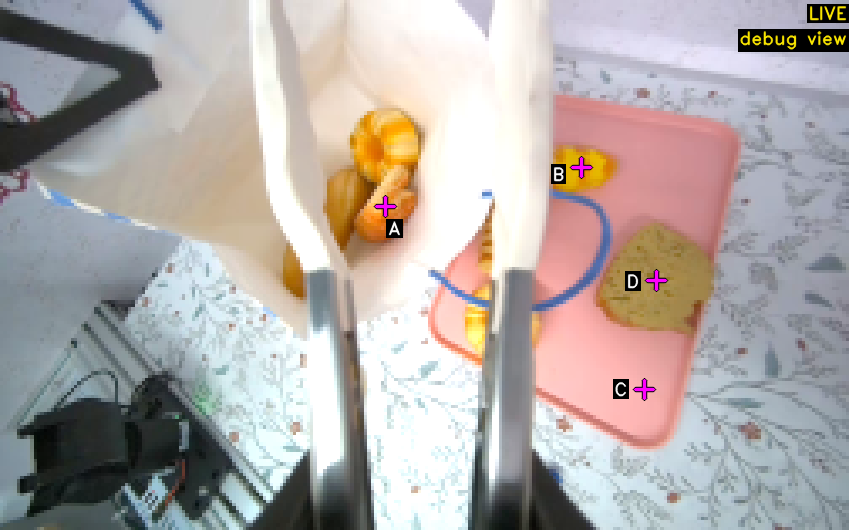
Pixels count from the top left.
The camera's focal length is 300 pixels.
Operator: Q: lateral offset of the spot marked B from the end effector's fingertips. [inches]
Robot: Right: 7.9 inches
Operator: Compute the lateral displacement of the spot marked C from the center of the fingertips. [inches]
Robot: Right: 9.1 inches
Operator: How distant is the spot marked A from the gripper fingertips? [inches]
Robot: 10.0 inches
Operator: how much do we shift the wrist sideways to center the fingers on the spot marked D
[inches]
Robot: Right: 10.0 inches
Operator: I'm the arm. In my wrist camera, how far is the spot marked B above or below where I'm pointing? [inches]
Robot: Up: 0.7 inches
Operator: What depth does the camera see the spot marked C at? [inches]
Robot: 12.0 inches
